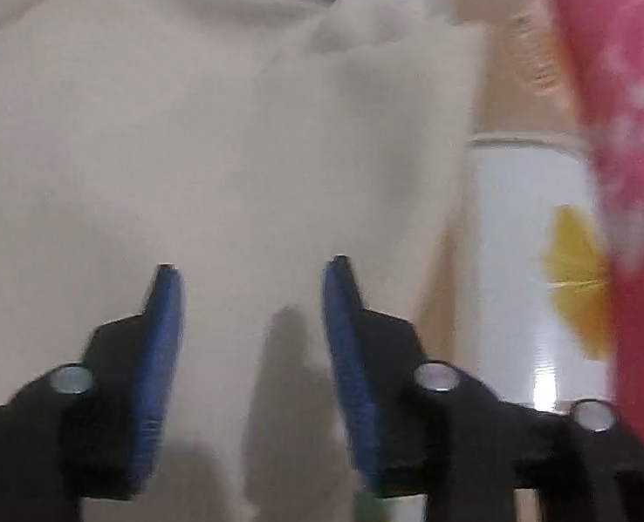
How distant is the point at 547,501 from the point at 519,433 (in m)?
0.013

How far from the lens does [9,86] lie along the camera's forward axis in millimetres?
202

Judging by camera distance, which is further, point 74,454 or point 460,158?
point 460,158

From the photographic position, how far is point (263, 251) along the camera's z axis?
16.3 centimetres

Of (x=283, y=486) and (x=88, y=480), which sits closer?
(x=88, y=480)

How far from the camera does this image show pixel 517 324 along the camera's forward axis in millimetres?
157

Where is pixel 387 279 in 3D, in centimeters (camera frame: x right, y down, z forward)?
(1.9, 0.6, 15.4)

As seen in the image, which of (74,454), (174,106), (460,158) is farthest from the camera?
(174,106)

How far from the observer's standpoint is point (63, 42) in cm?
20.7

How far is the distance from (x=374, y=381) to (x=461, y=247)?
0.090m

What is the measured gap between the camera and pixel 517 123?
186 mm

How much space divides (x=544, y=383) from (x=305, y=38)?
154mm

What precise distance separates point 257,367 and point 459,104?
0.105 meters

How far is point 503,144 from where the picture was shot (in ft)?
0.598

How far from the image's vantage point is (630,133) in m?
0.176

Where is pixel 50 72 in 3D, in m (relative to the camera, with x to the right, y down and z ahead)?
(-0.119, -0.080, 0.204)

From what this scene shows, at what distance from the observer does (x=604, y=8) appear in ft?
0.638

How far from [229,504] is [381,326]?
7.4 centimetres

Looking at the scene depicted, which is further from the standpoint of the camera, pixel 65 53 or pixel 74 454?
pixel 65 53

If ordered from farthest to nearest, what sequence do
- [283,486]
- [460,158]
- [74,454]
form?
[460,158]
[283,486]
[74,454]

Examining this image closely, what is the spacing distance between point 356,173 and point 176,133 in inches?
2.72

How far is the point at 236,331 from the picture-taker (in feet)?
0.503

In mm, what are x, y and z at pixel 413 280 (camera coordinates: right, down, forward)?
(26, 6, 152)
